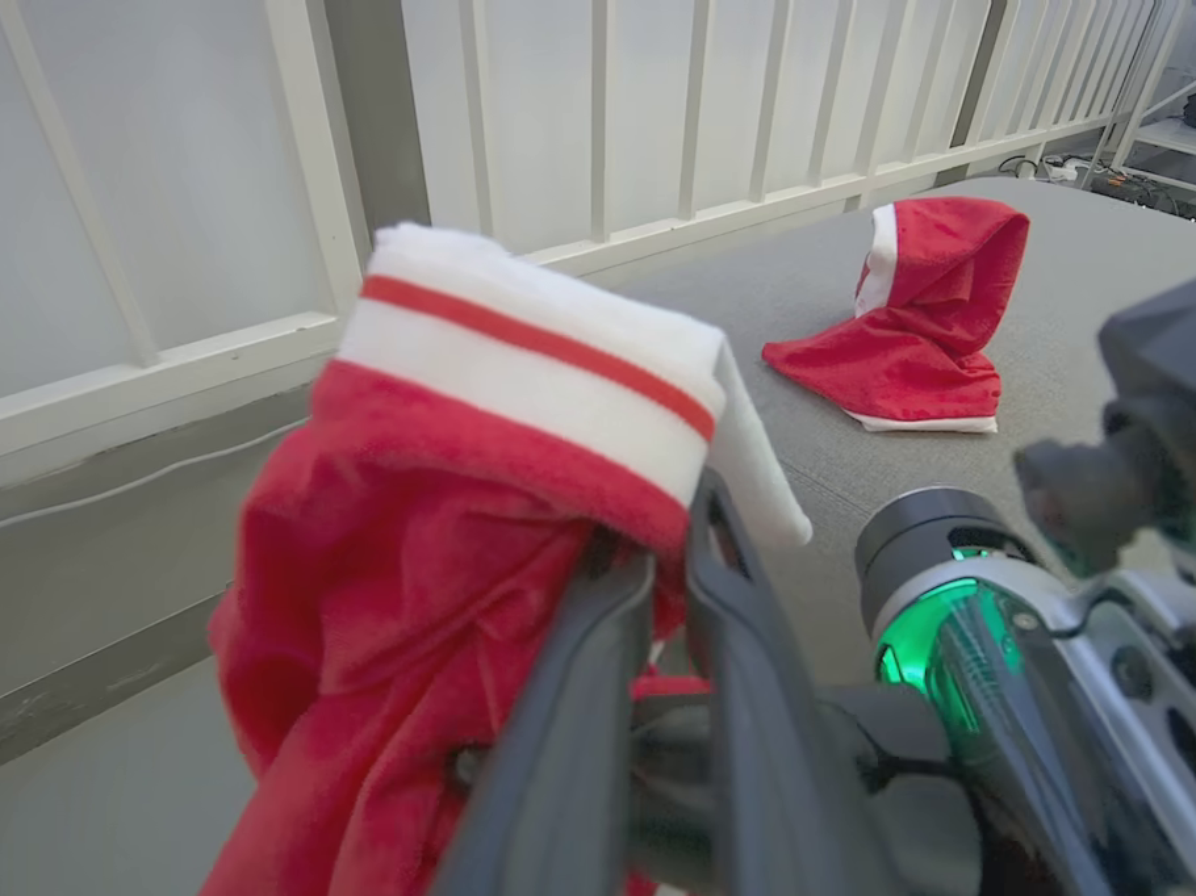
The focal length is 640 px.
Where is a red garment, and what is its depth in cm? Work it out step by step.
Location: (894, 363)
Opposite edges: (872, 429), (910, 199)
Size in pixels = sqrt((910 - 872)^2 + (429 - 199)^2) = 233 px
Actual size ≈ 16.5 cm
Depth = focal length * actual size / size in pixels = 640 * 16.5 / 233 = 45.3 cm
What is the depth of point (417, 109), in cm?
88.9
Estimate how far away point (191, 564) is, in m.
0.669
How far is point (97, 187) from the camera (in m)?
0.711
